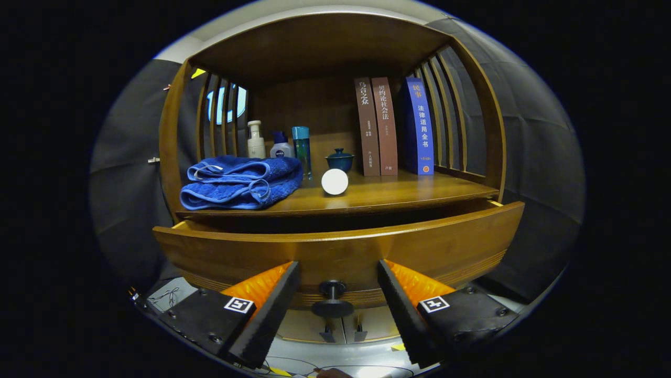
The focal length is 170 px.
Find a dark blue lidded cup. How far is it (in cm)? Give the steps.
Position in the image: (339, 159)
Endpoints: (326, 156), (352, 162)
Size in pixels = sqrt((352 - 326)**2 + (162 - 156)**2) = 27 px
True size ~ 6.3 cm
Distance from the camera = focal length * true size / size in pixels = 170 * 6.3 / 27 = 39.7 cm
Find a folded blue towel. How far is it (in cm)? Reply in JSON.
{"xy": [241, 180], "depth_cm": 19.8}
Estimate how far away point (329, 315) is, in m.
0.107
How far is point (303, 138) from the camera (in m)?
0.363
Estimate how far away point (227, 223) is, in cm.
20.5
